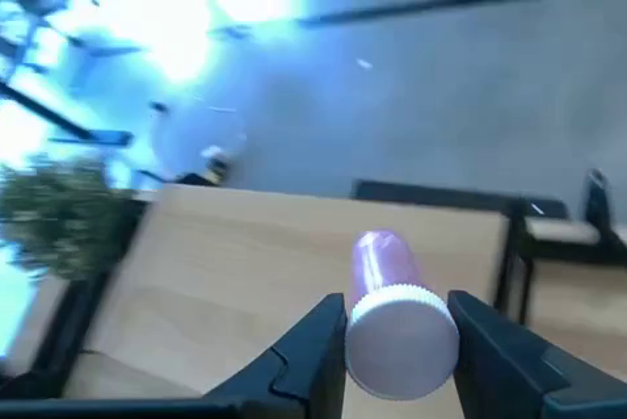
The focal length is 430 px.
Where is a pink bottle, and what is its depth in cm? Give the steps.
Pixel: (394, 322)
Edges: (349, 315), (451, 315)
Size in pixels = 451 − 349 = 102 px
Real size ≈ 2.2 cm
Depth = focal length × real size ÷ size in pixels = 430 × 2.2 ÷ 102 = 9.3 cm
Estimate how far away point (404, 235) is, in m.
0.349
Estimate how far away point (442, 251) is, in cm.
33.2
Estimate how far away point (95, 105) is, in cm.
251.0
